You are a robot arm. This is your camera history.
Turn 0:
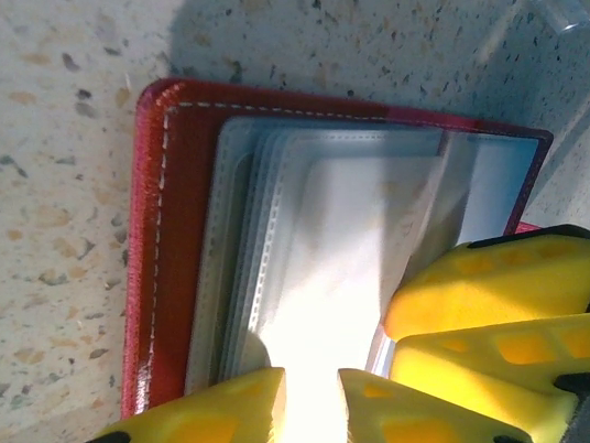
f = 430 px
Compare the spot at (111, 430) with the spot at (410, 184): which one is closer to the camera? The spot at (111, 430)
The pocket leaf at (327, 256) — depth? 0.088 metres
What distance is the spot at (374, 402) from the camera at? 0.072 metres
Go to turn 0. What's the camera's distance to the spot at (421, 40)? 0.100 metres
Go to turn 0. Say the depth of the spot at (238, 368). 0.081 metres
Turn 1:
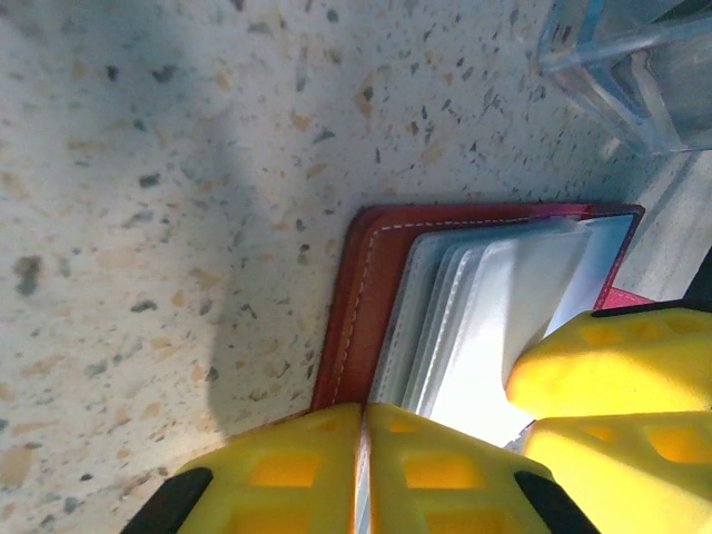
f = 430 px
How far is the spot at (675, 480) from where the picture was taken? 0.081 metres
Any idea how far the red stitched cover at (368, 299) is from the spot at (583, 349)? 0.080 metres
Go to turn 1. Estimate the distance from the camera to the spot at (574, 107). 0.111 metres
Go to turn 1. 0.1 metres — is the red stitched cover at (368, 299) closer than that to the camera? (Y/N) Y
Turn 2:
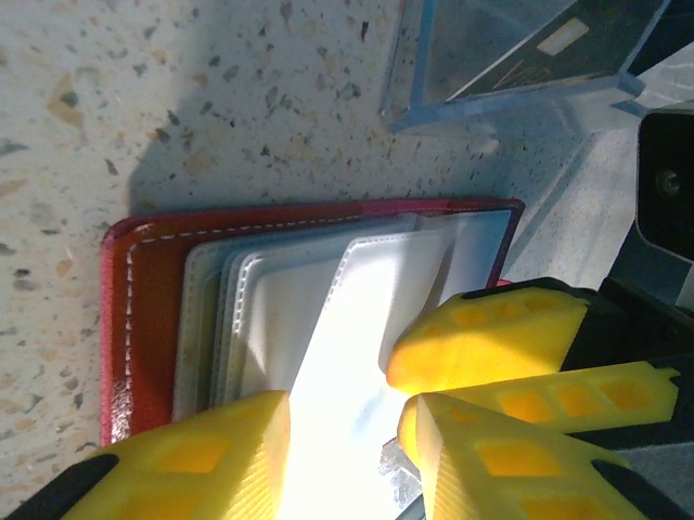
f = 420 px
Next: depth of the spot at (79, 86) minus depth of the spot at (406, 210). -0.066 metres
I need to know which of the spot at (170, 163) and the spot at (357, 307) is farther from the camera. The spot at (357, 307)
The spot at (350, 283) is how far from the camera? 0.102 metres
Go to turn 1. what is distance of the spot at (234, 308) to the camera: 0.063 metres
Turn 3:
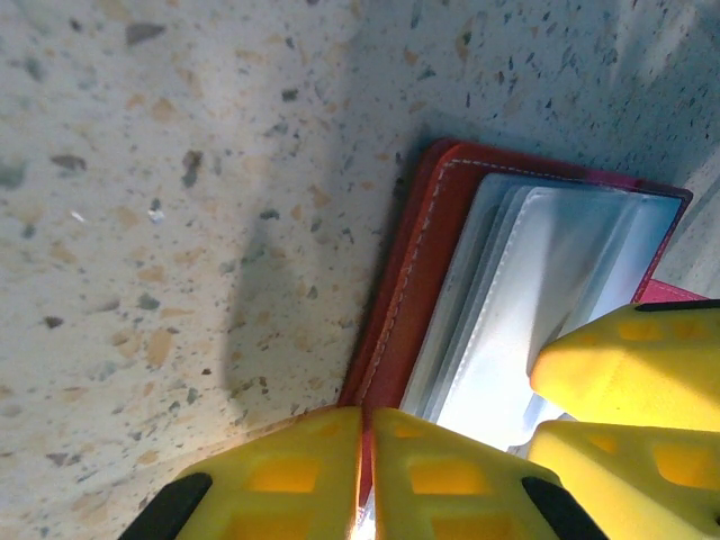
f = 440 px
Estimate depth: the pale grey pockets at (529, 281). 0.102 metres
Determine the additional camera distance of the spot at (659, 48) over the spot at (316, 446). 0.042 metres
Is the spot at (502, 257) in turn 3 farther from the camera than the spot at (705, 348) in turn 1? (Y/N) N
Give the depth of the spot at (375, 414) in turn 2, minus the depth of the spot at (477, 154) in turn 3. 0.071 metres
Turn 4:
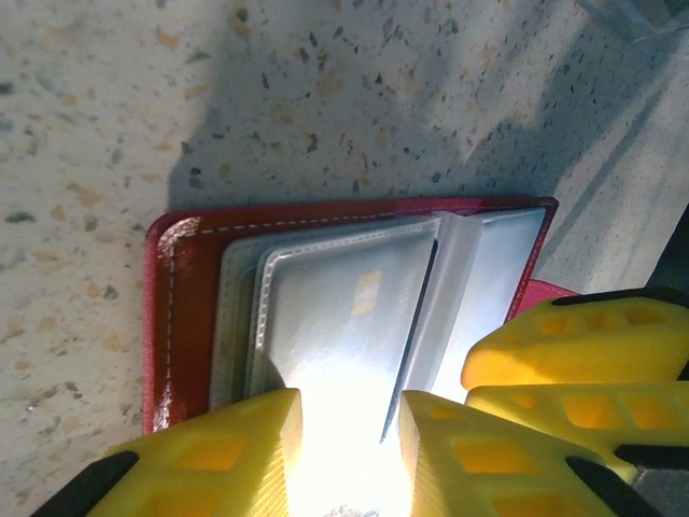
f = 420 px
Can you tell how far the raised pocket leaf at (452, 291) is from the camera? 0.126 metres
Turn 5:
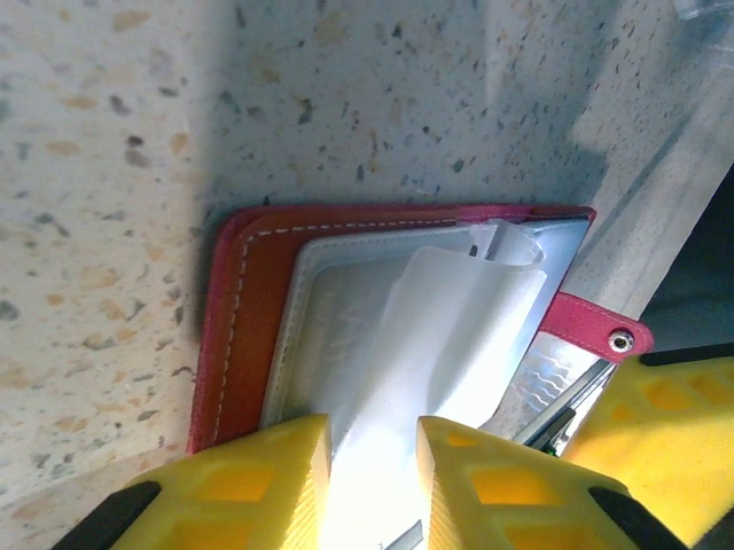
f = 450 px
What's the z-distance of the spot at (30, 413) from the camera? 0.057 metres
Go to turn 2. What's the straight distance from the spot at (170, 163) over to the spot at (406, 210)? 0.070 metres
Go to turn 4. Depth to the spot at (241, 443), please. 0.069 metres
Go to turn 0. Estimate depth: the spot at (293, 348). 0.092 metres
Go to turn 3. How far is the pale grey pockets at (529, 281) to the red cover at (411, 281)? 0.036 metres
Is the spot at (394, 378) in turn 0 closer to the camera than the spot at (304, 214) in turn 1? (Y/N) N
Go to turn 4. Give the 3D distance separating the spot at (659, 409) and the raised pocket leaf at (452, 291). 0.056 metres
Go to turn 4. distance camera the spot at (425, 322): 0.128 metres
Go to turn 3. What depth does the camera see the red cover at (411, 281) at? 0.081 metres
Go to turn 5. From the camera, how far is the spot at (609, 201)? 0.203 metres
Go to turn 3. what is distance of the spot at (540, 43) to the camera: 0.082 metres
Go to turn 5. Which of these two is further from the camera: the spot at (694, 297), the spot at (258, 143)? The spot at (694, 297)
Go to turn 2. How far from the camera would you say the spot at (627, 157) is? 0.334 metres
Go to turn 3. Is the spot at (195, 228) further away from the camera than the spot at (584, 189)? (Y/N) N
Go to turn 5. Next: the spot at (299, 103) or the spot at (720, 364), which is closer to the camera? The spot at (299, 103)
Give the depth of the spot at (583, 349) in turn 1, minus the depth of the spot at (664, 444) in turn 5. 0.021 metres
